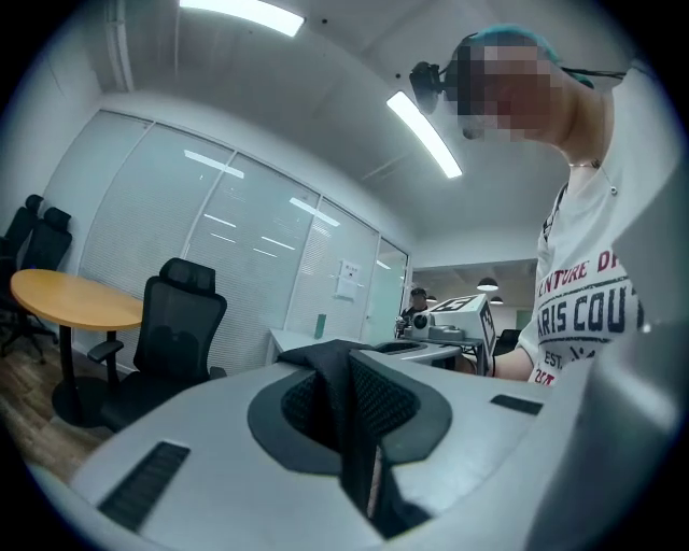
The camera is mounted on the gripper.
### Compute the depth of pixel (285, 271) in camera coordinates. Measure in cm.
Close to 151.9 centimetres.

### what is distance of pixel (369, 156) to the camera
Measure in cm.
214.0 centimetres or so.

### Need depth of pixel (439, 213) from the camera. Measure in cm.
Close to 267.8 centimetres.

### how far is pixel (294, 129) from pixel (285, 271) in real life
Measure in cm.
I'd say 178.0 centimetres.

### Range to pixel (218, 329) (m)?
Its depth is about 1.123 metres.

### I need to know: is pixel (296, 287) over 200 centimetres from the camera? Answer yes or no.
No

